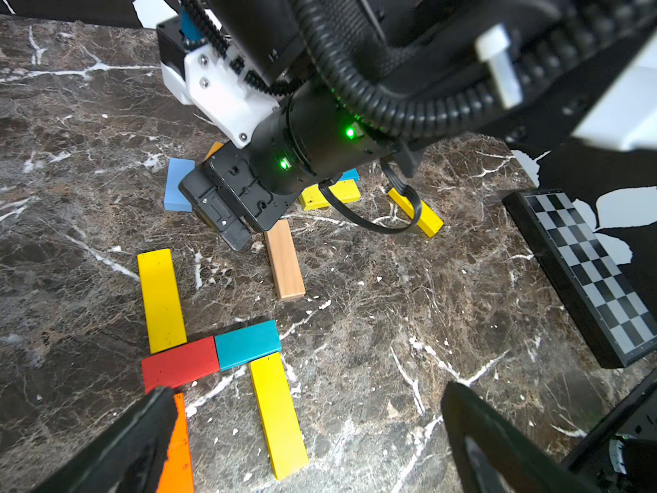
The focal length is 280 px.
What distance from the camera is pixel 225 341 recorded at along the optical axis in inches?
10.04

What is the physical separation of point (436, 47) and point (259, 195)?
15.0cm

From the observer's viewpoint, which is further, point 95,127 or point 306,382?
point 95,127

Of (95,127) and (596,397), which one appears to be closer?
(95,127)

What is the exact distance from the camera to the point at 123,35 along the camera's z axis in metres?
0.38

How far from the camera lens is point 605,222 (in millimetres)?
606

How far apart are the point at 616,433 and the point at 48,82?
0.83m

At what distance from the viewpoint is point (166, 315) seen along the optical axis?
0.800 ft

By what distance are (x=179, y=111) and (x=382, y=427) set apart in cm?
43.9

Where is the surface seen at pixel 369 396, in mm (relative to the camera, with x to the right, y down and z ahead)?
(42, 149, 304)

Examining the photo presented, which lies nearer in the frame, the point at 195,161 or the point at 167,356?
the point at 167,356

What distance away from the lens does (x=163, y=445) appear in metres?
0.09

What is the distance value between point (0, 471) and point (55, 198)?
0.22 meters

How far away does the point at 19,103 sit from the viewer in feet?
0.92

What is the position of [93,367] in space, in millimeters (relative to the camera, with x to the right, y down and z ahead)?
(-200, 97, 220)

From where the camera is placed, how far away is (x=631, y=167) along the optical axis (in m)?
0.56
